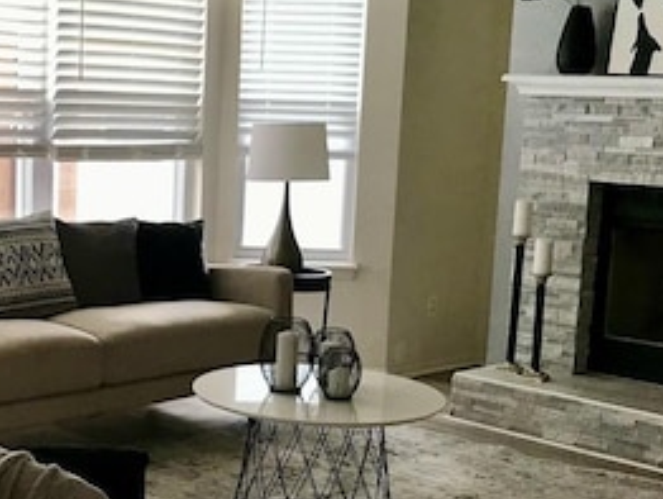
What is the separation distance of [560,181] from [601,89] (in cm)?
46

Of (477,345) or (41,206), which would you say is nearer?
(41,206)

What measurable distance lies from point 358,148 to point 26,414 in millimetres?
2706

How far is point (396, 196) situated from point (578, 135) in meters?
1.02

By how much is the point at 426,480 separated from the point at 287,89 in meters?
2.61

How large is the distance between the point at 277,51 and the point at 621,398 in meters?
2.53

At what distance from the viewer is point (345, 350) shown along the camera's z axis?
4261 mm

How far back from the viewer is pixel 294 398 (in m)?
4.28

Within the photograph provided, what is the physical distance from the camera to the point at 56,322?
17.2 feet

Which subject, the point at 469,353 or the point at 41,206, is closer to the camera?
the point at 41,206

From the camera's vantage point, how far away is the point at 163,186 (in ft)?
22.3

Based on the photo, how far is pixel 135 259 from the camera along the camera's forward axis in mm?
5834

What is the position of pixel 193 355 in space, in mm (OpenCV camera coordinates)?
(-580, 447, 5476)

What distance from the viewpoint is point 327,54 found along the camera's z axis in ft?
22.8

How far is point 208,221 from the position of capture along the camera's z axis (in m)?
6.93

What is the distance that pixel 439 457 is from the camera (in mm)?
5442

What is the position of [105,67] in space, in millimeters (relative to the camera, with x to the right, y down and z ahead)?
(-1102, -889, 6334)

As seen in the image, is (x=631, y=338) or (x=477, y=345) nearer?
(x=631, y=338)

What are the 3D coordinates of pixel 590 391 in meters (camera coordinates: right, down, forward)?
(1.13, 0.63, 5.93)

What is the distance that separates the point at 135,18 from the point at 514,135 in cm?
197

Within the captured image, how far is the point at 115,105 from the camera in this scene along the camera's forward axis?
6397 mm
